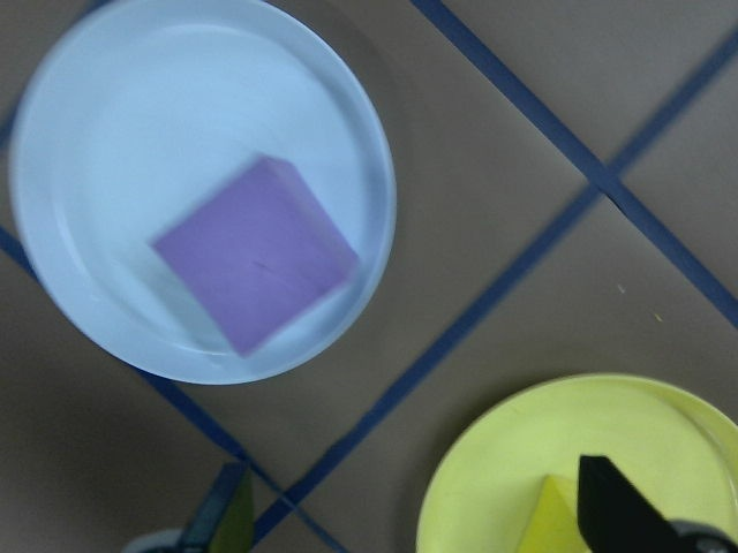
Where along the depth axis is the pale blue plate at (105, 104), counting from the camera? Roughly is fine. Around 27 cm.
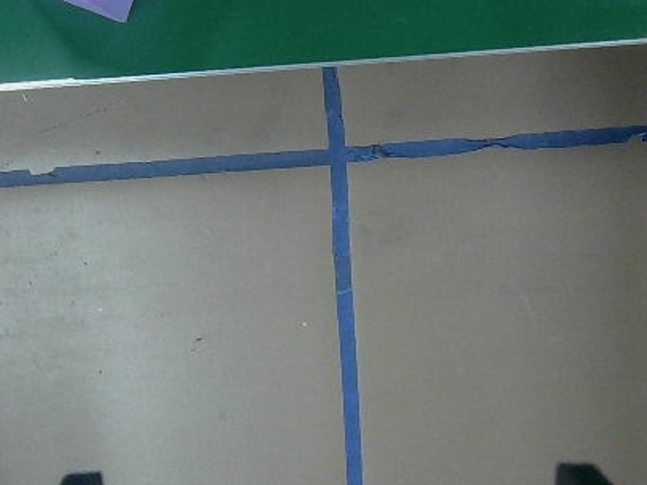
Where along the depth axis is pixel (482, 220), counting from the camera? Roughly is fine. Around 46 cm.
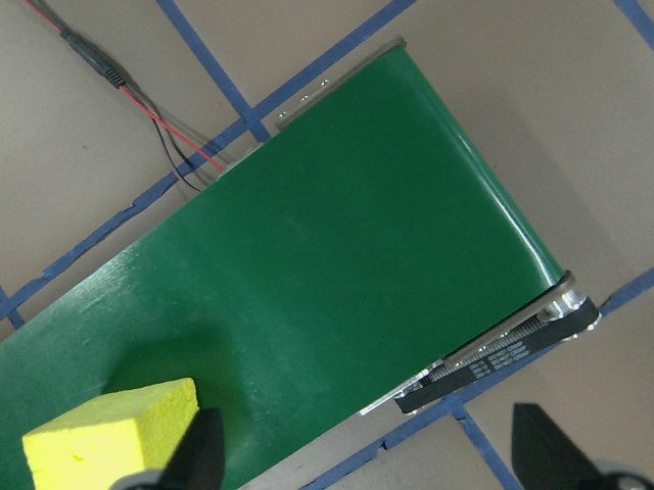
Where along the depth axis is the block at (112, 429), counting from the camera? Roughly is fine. Around 22 cm.
